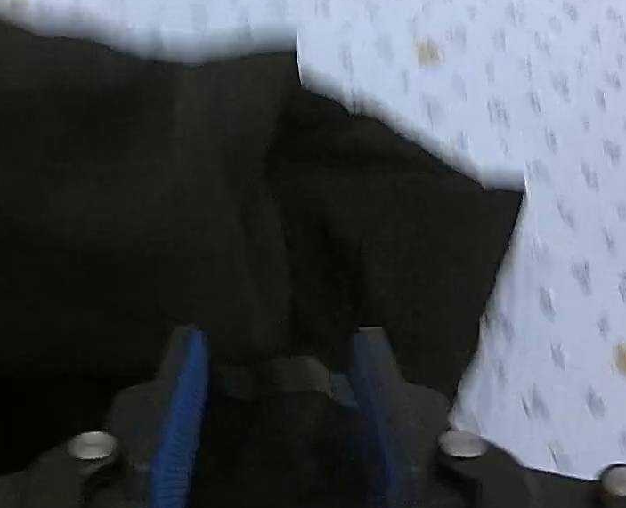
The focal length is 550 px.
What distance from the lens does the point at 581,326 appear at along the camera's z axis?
0.929ft

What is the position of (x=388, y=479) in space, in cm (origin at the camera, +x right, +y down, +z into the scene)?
(1.2, 3.4, 7.7)

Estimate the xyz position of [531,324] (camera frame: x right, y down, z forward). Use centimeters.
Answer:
(11.8, 3.9, 28.2)

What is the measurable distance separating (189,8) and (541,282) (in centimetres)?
31.2

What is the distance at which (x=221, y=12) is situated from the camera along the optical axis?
376 millimetres

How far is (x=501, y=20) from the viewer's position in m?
0.385

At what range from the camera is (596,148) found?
0.337 m

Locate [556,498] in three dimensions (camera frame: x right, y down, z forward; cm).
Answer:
(3.7, 3.8, 7.3)

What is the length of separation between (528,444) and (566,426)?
0.026 metres

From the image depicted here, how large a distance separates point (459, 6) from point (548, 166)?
15.5 centimetres

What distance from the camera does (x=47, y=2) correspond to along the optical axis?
39.0cm

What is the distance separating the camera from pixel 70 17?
378 mm

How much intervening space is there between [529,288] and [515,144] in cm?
9.9

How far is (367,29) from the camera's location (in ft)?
1.220

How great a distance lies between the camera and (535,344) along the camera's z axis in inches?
10.90

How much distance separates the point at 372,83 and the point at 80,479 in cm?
32.3

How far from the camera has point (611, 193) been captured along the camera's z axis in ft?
1.057
